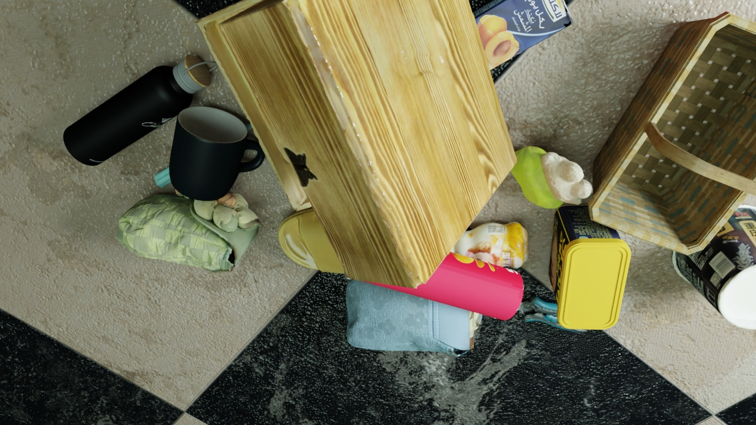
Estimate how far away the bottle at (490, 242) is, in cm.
74.3
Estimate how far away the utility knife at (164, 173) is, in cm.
74.6
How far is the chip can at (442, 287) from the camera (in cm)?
68.5
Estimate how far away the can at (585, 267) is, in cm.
71.7
